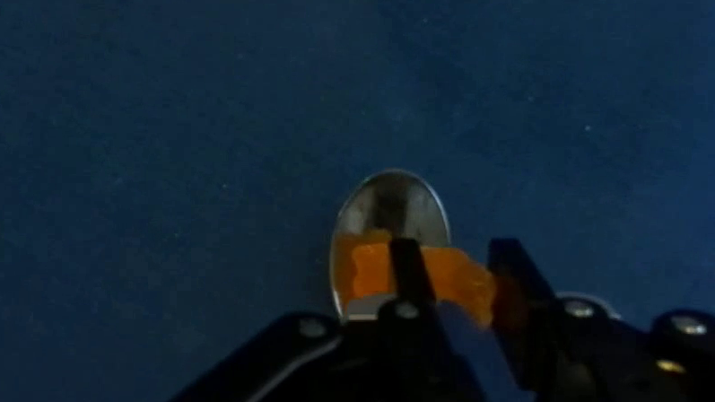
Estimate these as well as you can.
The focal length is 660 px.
the metal spoon @ (x=393, y=202) camera depth (centimeters):
19
the point at (x=226, y=162) camera depth (centimeters):
19
the point at (x=33, y=74) camera depth (centimeters):
19
the point at (x=18, y=10) camera depth (centimeters):
19
the point at (x=617, y=256) camera depth (centimeters):
19
